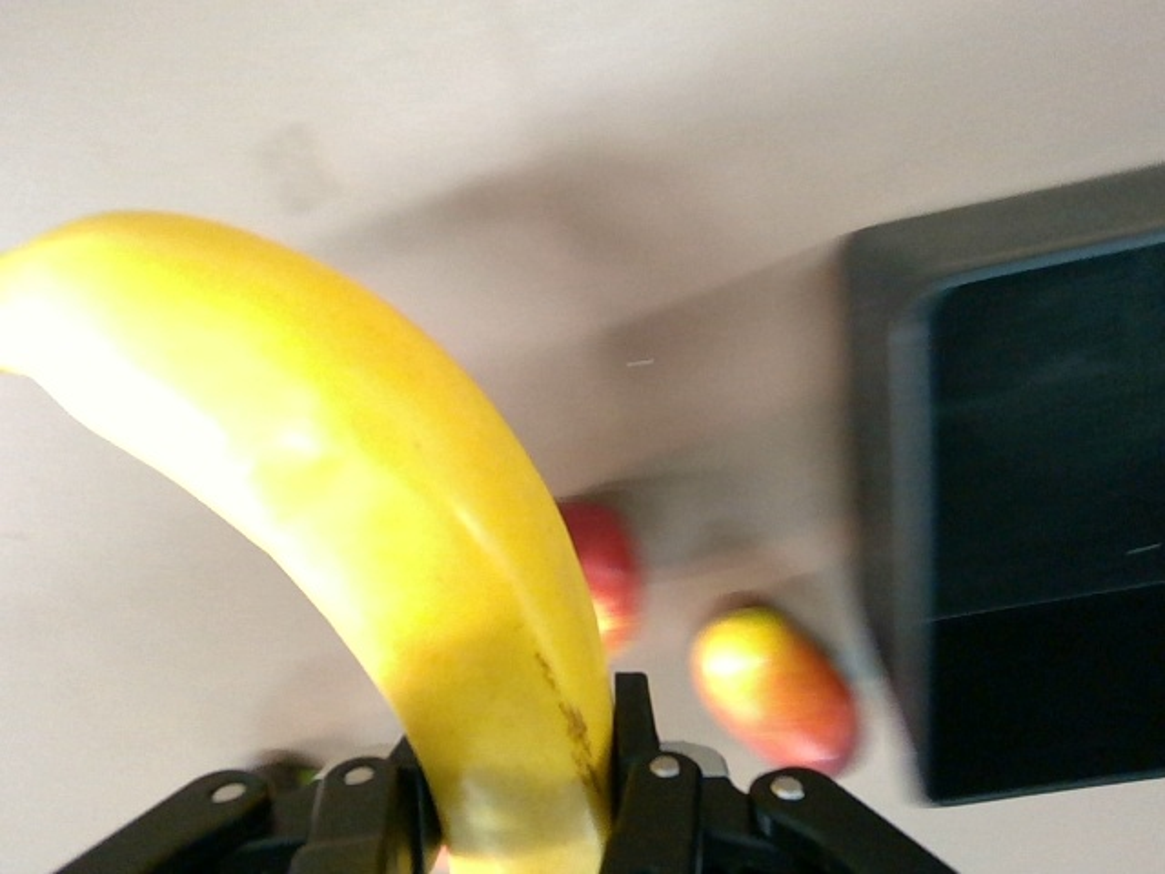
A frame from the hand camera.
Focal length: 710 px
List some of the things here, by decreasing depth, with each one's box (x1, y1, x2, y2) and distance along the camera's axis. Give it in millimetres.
red apple: [690, 603, 857, 774], 346 mm
black plastic bin: [845, 168, 1165, 803], 310 mm
red apple: [559, 501, 643, 657], 307 mm

